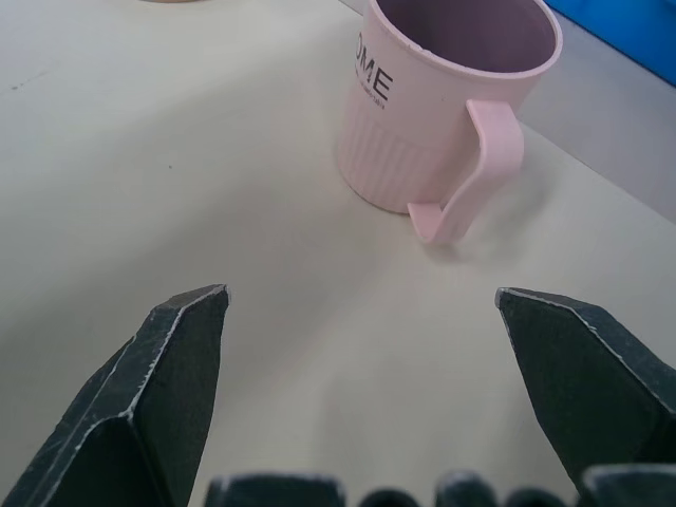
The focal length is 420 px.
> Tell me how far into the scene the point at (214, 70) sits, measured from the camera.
About 25.6 centimetres.
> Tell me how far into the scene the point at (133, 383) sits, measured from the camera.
About 6.0 centimetres.
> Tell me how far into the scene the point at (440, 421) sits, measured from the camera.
About 17.2 centimetres.
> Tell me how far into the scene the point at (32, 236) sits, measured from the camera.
About 18.5 centimetres.
